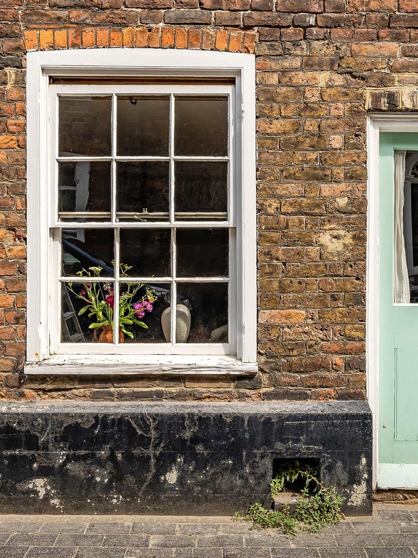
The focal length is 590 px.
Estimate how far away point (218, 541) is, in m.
3.250
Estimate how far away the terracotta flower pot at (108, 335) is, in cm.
381.1
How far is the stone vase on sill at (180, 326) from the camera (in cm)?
378.7
